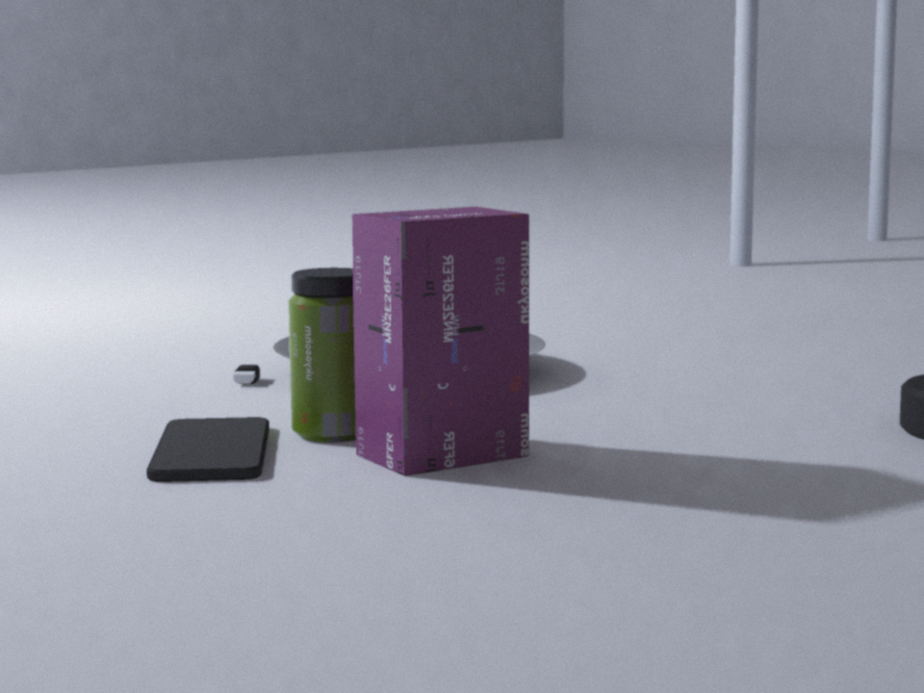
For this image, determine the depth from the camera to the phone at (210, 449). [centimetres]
108.0 cm
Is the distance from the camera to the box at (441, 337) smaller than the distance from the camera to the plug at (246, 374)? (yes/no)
yes
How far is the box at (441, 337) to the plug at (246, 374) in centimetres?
33.5 cm
